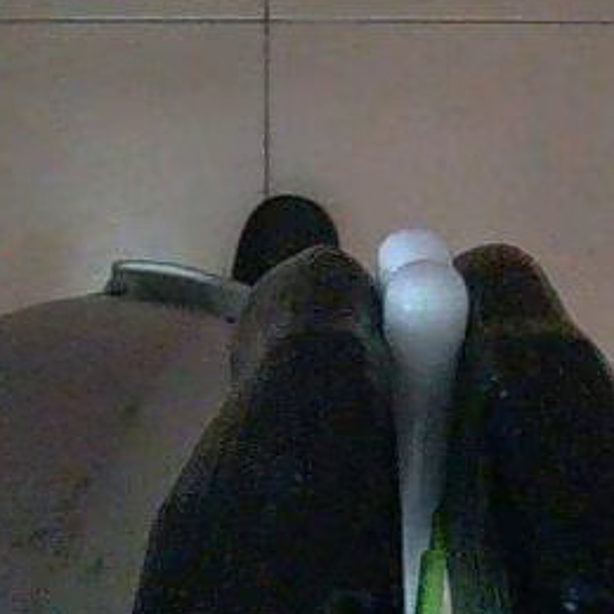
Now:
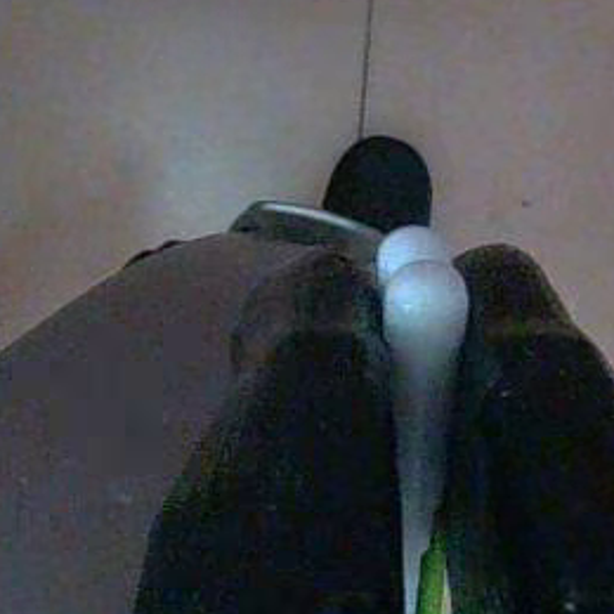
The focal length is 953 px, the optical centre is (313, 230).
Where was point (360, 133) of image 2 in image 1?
[266, 193]
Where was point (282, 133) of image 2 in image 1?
[188, 200]
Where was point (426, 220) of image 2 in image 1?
hidden
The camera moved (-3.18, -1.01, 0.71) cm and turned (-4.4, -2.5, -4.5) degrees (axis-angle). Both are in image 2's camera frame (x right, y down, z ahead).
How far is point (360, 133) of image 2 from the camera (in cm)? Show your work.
Match in image 1: (266, 193)
Lens distortion: small
With the camera's turn undone = (266, 193) rotated by (4.4, 2.5, 4.5) degrees = (313, 118)
Disparity in x = 313 - 360 = -47 px
Pixels from centre = 313 - 313 = 0 px
Depth = (focal length * move right - pixels from centre * move ahead) / disparity = (953 * (-3.18) - 0 * 0.71) / (-47) = (-3030.54 - 0) / (-47) = -3030.54 / (-47) = 64.5 cm
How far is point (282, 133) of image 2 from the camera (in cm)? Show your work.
Match in image 1: (188, 200)
Lens distortion: small
With the camera's turn undone = (188, 200) rotated by (4.4, 2.5, 4.5) degrees = (235, 119)
Disparity in x = 235 - 282 = -47 px
Pixels from centre = 235 - 313 = -78 px
Depth = (focal length * move right - pixels from centre * move ahead) / disparity = (953 * (-3.18) - (-78) * 0.71) / (-47) = (-3030.54 - (-55.38)) / (-47) = -2975.16 / (-47) = 63.3 cm
